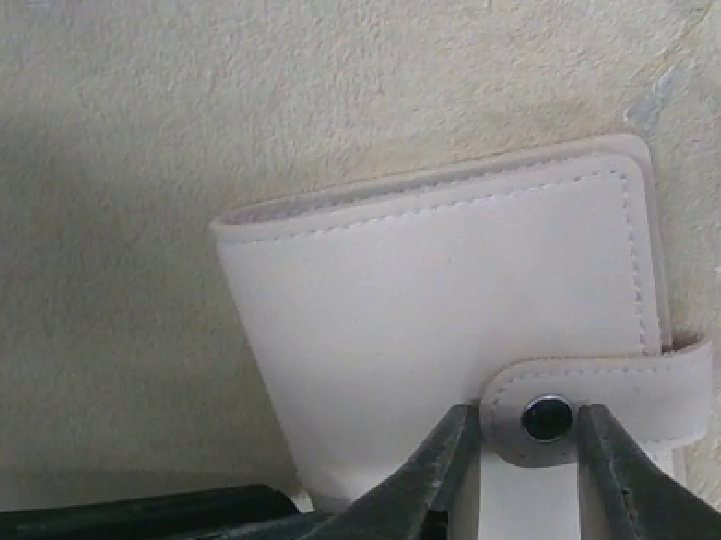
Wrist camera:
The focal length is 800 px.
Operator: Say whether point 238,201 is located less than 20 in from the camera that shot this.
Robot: yes
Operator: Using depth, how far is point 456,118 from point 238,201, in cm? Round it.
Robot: 4 cm
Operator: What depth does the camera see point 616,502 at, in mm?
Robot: 90 mm
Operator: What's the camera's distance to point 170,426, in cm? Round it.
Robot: 17 cm
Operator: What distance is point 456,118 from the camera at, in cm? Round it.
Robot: 15 cm
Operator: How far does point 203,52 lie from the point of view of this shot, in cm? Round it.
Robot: 15 cm
